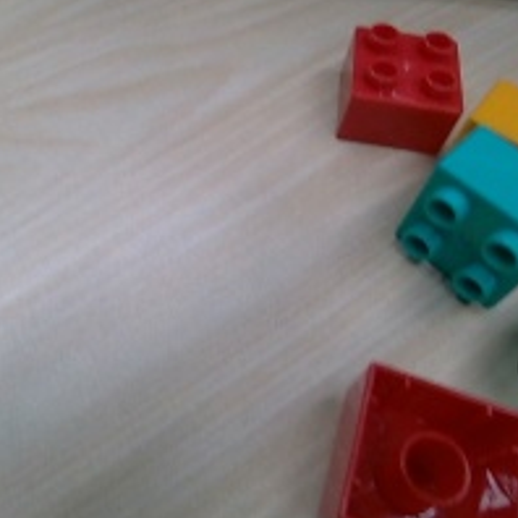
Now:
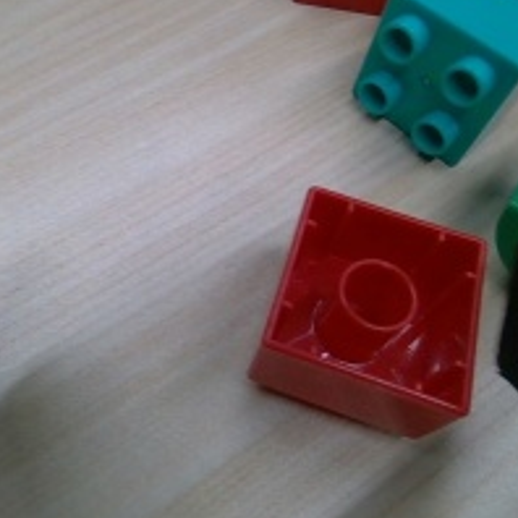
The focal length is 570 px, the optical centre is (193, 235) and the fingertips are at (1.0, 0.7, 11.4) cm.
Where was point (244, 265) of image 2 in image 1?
[305, 412]
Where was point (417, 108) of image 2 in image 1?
[456, 257]
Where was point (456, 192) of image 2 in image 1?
[493, 334]
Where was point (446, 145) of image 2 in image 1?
[484, 296]
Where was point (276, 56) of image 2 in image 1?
[324, 196]
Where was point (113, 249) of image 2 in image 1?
[190, 397]
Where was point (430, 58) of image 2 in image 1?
[470, 225]
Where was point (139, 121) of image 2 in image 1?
[205, 267]
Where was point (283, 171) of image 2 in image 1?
[337, 316]
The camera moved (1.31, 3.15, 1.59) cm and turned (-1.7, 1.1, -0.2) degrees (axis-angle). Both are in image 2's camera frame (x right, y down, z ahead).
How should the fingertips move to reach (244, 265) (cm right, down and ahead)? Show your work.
In image 1: (305, 412)
Lens distortion: small
Without the rotation = (305, 412) rotated by (1.7, -1.1, 0.2) degrees = (292, 393)
Shift in y = 393 - 265 = 128 px
Pixels from centre = 393 - 235 = 158 px
Depth = (focal length * move down - pixels from centre * move ahead) / shift = (570 * 3.15 - 158 * 1.59) / 128 = (1795.5 - 251.22) / 128 = 1544.28 / 128 = 12.1 cm
Right of the camera = (x - centre x) * depth / focal length = (244 - 193) * 12.1 / 570 = 1.1 cm
Down from the camera = (y - centre y) * depth / focal length = (265 - 235) * 12.1 / 570 = 0.6 cm
From the fingertips = (right, down, depth) - fingertips = (1.1, 0.6, 12.1) - (1.0, 0.7, 11.4) = (0.1, -0.1, 0.7) cm
Would closing now pinch that exact spot? maybe
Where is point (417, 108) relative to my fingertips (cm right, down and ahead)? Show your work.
In image 1: (456, 257)
Lens distortion: small
Without the rotation = (456, 257) rotated by (1.7, -1.1, 0.2) degrees = (443, 241)
Shift in y = 241 - 108 = 133 px
Pixels from centre = 241 - 235 = 6 px
Depth = (focal length * move down - pixels from centre * move ahead) / shift = (570 * 3.15 - 6 * 1.59) / 133 = (1795.5 - 9.54) / 133 = 1785.96 / 133 = 13.4 cm
Right of the camera = (x - centre x) * depth / focal length = (417 - 193) * 13.4 / 570 = 5.3 cm
Down from the camera = (y - centre y) * depth / focal length = (108 - 235) * 13.4 / 570 = -3.0 cm
From the fingertips = (right, down, depth) - fingertips = (5.3, -3.0, 13.4) - (1.0, 0.7, 11.4) = (4.3, -3.7, 2.0) cm
Would closing now pinch that exact spot? no
